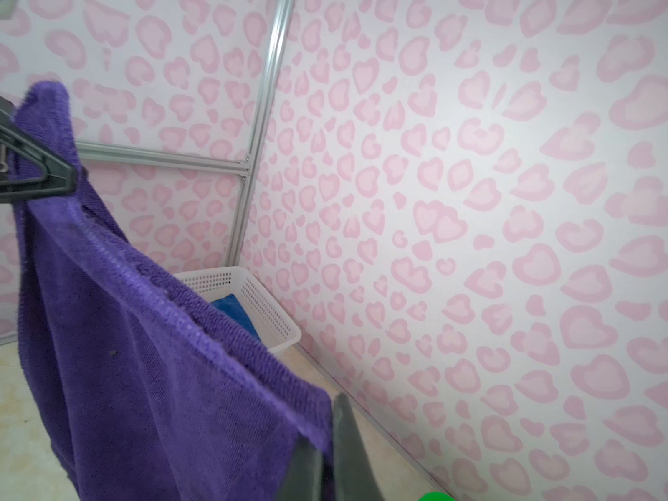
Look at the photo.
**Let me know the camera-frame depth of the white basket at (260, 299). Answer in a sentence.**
The depth is 86.1 cm.

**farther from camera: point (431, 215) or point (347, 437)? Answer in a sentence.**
Point (431, 215) is farther.

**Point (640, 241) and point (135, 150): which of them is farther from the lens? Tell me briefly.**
Probably point (135, 150).

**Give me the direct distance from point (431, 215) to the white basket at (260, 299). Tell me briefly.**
About 54.5 cm.

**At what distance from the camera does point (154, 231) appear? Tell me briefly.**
Estimated at 79.3 cm.

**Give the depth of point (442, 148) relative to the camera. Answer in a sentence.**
It's 59.3 cm away.

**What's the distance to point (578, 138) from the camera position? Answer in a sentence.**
It's about 47.1 cm away.

